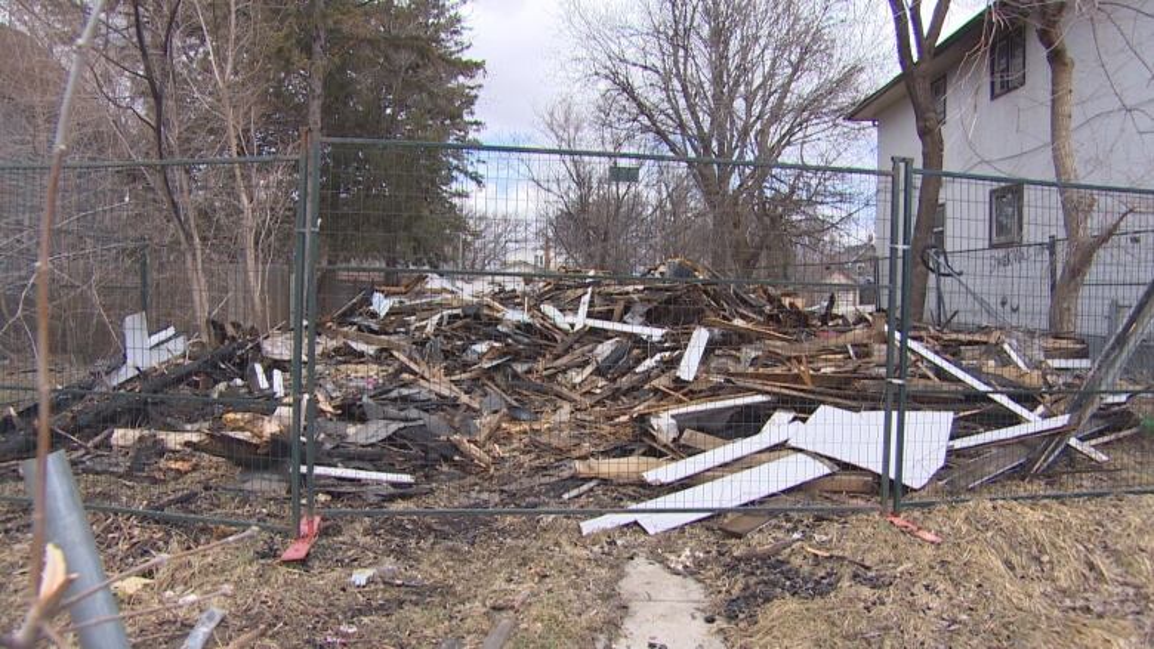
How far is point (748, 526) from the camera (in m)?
4.66
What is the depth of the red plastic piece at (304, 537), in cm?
419.5
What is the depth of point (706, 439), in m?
5.56
